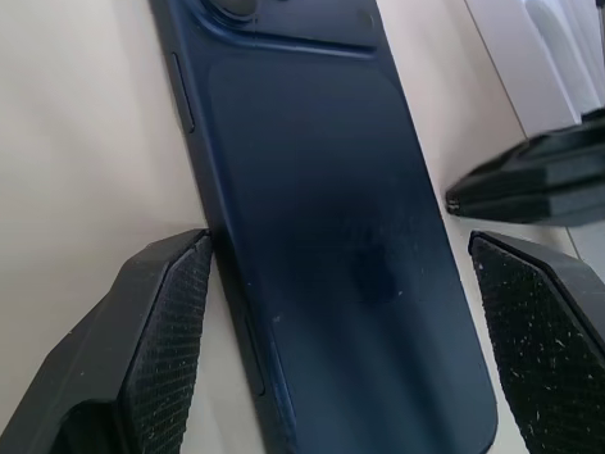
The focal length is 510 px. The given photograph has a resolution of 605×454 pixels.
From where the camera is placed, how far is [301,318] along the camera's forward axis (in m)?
0.109

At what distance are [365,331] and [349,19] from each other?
93 mm

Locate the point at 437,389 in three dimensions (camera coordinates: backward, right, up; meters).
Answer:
(-0.138, 0.036, -0.044)

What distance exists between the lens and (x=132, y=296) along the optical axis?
71mm

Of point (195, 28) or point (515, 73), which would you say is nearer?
point (195, 28)

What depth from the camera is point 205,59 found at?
11.2 cm

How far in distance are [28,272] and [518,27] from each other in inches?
9.16

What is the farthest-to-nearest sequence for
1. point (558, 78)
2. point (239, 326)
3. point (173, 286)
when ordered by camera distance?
point (558, 78)
point (239, 326)
point (173, 286)

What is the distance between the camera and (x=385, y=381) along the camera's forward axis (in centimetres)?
12.2

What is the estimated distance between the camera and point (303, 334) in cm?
10.8

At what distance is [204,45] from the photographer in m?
0.113

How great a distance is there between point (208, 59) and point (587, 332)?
0.299 feet

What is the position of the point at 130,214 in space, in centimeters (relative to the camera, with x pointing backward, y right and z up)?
(-10.0, -3.4, 0.2)

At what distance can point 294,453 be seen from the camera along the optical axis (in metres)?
0.103

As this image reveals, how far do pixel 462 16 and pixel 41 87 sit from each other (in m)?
0.208

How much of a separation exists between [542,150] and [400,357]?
90mm

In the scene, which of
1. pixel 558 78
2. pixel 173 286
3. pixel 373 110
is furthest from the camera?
pixel 558 78

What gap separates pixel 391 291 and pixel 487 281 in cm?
3.7

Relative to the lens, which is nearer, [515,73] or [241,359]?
[241,359]

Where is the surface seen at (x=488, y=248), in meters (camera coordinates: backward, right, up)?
(-0.096, 0.035, -0.004)

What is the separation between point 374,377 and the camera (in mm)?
119

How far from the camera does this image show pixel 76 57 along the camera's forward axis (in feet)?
0.329

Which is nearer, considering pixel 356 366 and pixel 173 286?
pixel 173 286
